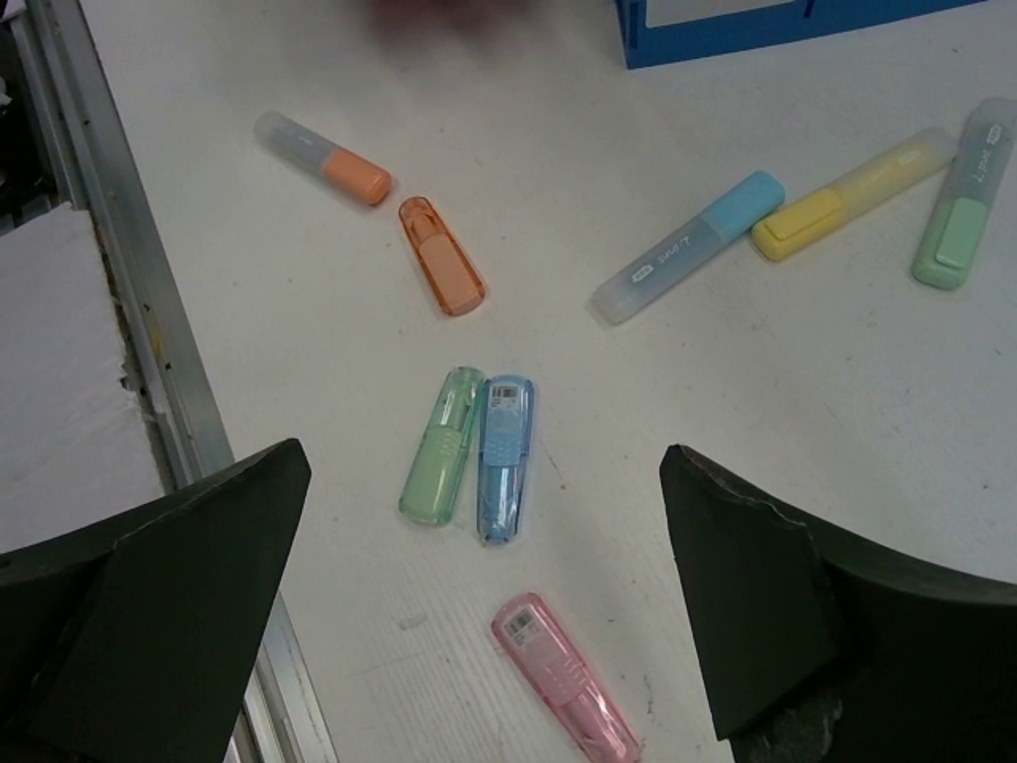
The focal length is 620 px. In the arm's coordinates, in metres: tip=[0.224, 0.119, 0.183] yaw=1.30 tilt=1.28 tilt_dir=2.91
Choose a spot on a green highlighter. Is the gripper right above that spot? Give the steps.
Green highlighter: at (429, 493)
Spot straight below the gripper: (544, 553)
Offset right in the image ≈ -0.057 m
Offset up in the image ≈ 0.028 m
Image right, in the arm's axes = (cos(yaw), sin(yaw)) = (cos(1.30), sin(1.30)) = (0.267, 0.964)
Image up, in the arm's axes = (-sin(yaw), cos(yaw)) = (-0.964, 0.267)
Move = offset right × image right + offset up × image up = -0.057 × (0.267, 0.964) + 0.028 × (-0.964, 0.267) = (-0.042, -0.047) m
New position = tip + move = (0.224, 0.119) + (-0.042, -0.047) = (0.182, 0.072) m
Distance to move = √((-0.042)² + (-0.047)²) = 0.063 m
Lined up (within 0.02 m)? 0.063 ≥ 0.02, so no
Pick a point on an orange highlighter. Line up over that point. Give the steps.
Orange highlighter: at (453, 278)
Spot straight below the gripper: (544, 553)
Offset right in the image ≈ -0.048 m
Offset up in the image ≈ 0.150 m
Image right, in the arm's axes = (cos(yaw), sin(yaw)) = (cos(1.30), sin(1.30)) = (0.267, 0.964)
Image up, in the arm's axes = (-sin(yaw), cos(yaw)) = (-0.964, 0.267)
Move = offset right × image right + offset up × image up = -0.048 × (0.267, 0.964) + 0.150 × (-0.964, 0.267) = (-0.157, -0.006) m
New position = tip + move = (0.224, 0.119) + (-0.157, -0.006) = (0.067, 0.113) m
Distance to move = √((-0.157)² + (-0.006)²) = 0.157 m
Lined up to begin with (within 0.02 m)? 0.157 ≥ 0.02, so no
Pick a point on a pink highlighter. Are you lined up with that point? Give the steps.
Pink highlighter: at (525, 627)
Spot straight below the gripper: (544, 553)
Offset right in the image ≈ -0.009 m
Offset up in the image ≈ -0.035 m
Image right, in the arm's axes = (cos(yaw), sin(yaw)) = (cos(1.30), sin(1.30)) = (0.267, 0.964)
Image up, in the arm's axes = (-sin(yaw), cos(yaw)) = (-0.964, 0.267)
Move = offset right × image right + offset up × image up = -0.009 × (0.267, 0.964) + (-0.035) × (-0.964, 0.267) = (0.031, -0.018) m
New position = tip + move = (0.224, 0.119) + (0.031, -0.018) = (0.255, 0.101) m
Distance to move = √(0.031² + (-0.018)²) = 0.036 m
Lined up (within 0.02 m)? 0.036 ≥ 0.02, so no
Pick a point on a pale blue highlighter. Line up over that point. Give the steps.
Pale blue highlighter: at (728, 218)
Spot straight below the gripper: (544, 553)
Offset right in the image ≈ 0.103 m
Offset up in the image ≈ 0.171 m
Image right, in the arm's axes = (cos(yaw), sin(yaw)) = (cos(1.30), sin(1.30)) = (0.267, 0.964)
Image up, in the arm's axes = (-sin(yaw), cos(yaw)) = (-0.964, 0.267)
Move = offset right × image right + offset up × image up = 0.103 × (0.267, 0.964) + 0.171 × (-0.964, 0.267) = (-0.137, 0.145) m
New position = tip + move = (0.224, 0.119) + (-0.137, 0.145) = (0.087, 0.264) m
Distance to move = √((-0.137)² + 0.145²) = 0.199 m
Lined up to begin with (within 0.02 m)? 0.199 ≥ 0.02, so no
